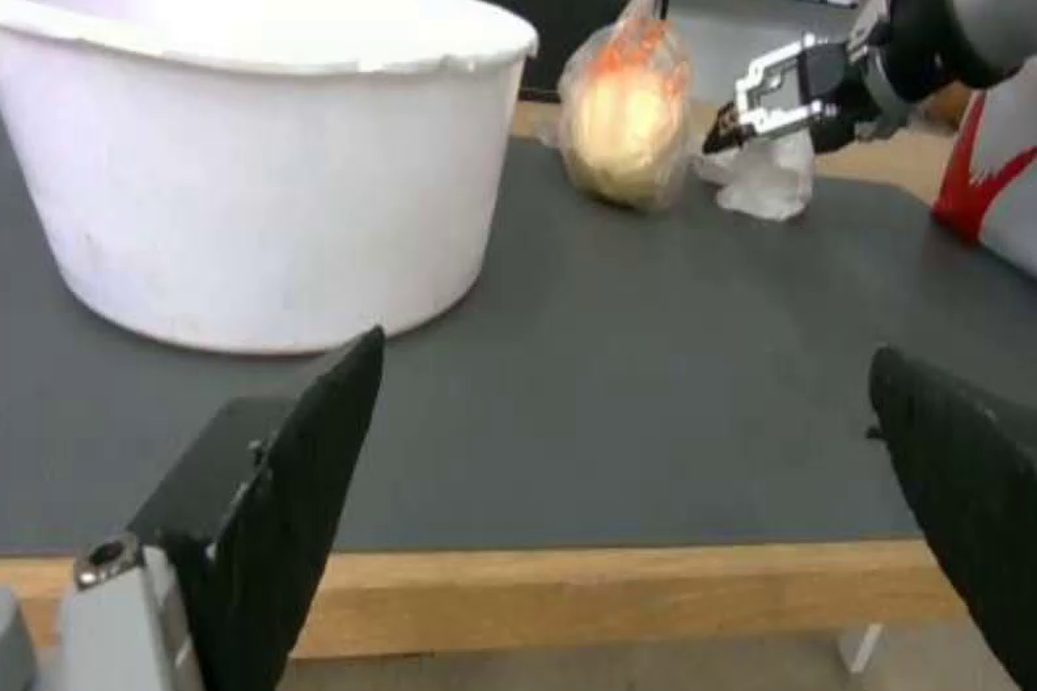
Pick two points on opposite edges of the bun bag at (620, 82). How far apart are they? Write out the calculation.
True span ≈ 8.2 cm
Edge pixels: (561, 80), (689, 85)
Span in the image = √((689 - 561)² + (85 - 80)²) = 128 px
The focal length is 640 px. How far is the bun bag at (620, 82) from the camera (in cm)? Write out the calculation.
Distance from the camera = focal length · true span / span in the image = 640 · 8.2 / 128 = 41.0 cm
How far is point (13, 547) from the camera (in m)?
0.156
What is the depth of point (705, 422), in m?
0.244
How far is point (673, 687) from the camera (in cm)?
119.9
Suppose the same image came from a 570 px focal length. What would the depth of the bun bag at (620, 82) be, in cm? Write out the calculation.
Distance from the camera = focal length · true span / span in the image = 570 · 8.2 / 128 = 36.5 cm
